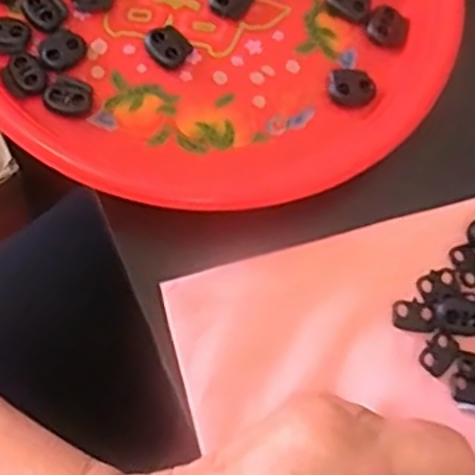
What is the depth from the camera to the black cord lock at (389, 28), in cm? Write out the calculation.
Opposite edges: (367, 19), (407, 39)
Actual size parallel to the image plane ≈ 2.1 cm
Size in the image = √((407 - 367)² + (39 - 19)²) = 45 px
Focal length ≈ 750 px
Distance = focal length · actual size / size in the image = 750 · 2.1 / 45 = 35.0 cm
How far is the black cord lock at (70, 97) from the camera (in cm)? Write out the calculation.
Opposite edges: (42, 97), (93, 97)
Actual size parallel to the image plane ≈ 2.3 cm
Size in the image = 93 - 42 = 51 px
Distance = focal length · actual size / size in the image = 750 · 2.3 / 51 = 33.8 cm
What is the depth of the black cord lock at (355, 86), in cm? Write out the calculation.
Opposite edges: (327, 89), (376, 89)
Actual size parallel to the image plane ≈ 2.3 cm
Size in the image = 376 - 327 = 49 px
Distance = focal length · actual size / size in the image = 750 · 2.3 / 49 = 35.2 cm
